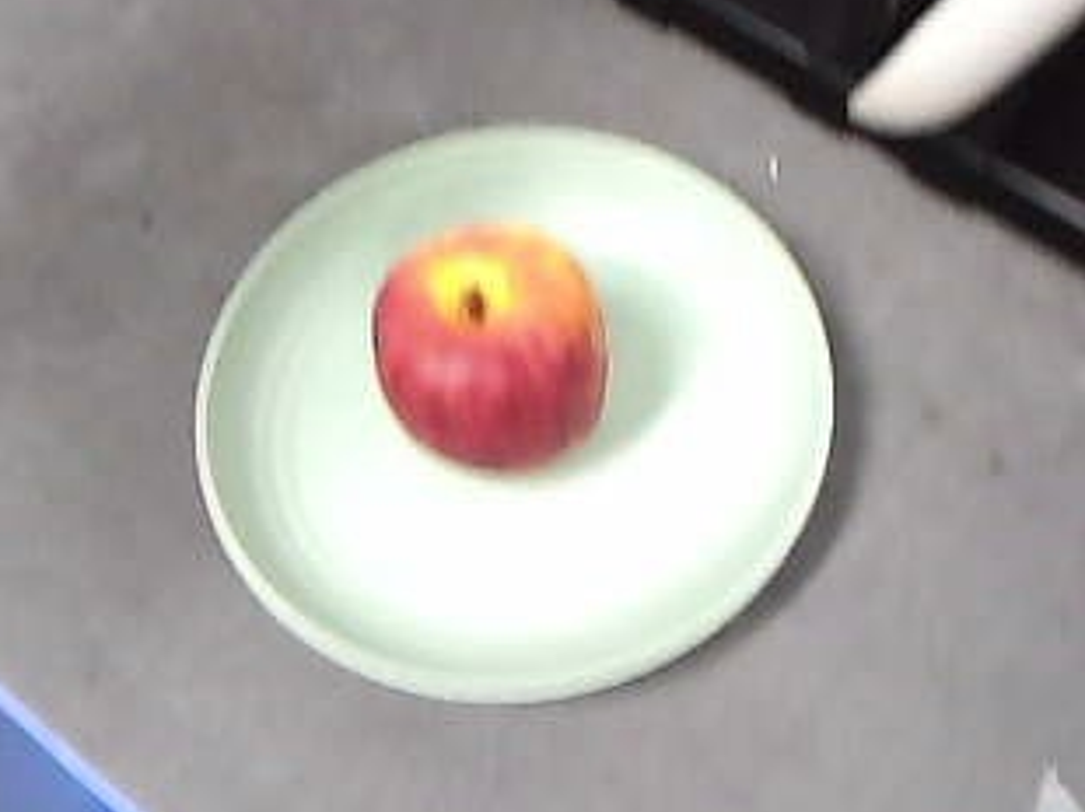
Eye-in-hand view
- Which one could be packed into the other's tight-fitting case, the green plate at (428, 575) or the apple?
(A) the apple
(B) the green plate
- (A)
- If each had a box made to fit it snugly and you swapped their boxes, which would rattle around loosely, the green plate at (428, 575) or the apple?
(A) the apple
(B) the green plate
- (A)
